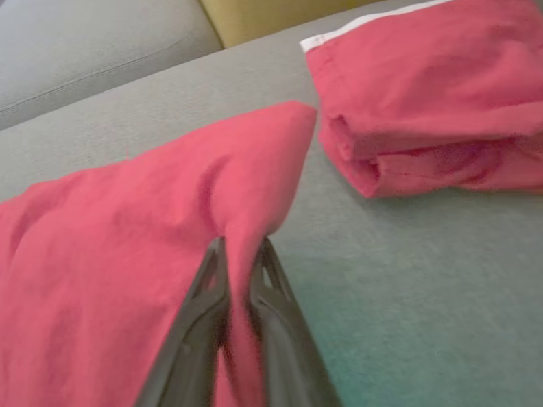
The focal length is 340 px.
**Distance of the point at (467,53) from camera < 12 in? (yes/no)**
Yes.

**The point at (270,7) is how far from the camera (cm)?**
Approx. 47.9 cm.

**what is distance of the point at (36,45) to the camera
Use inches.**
Approx. 22.0 in.

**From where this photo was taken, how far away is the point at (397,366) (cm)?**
Approx. 15.2 cm.

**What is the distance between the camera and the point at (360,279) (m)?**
Approx. 0.177 m.

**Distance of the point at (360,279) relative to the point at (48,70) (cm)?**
Approx. 58.1 cm.

